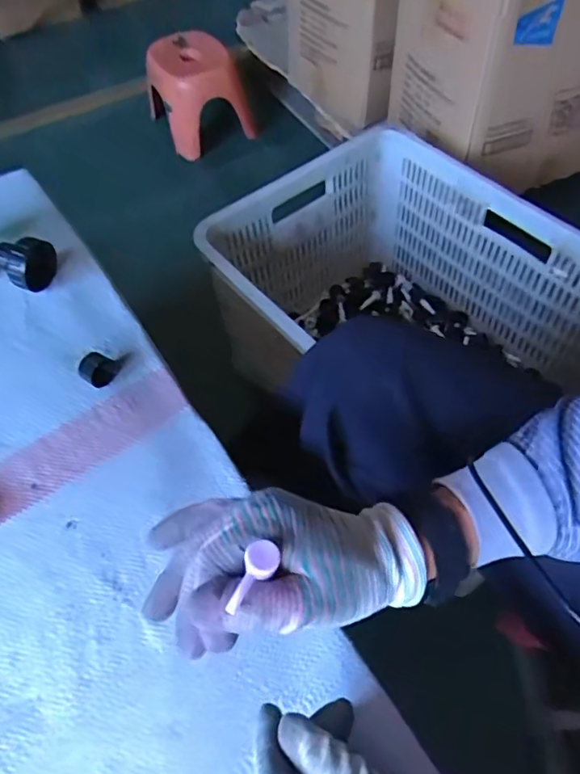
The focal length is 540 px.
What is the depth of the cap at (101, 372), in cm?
52.8
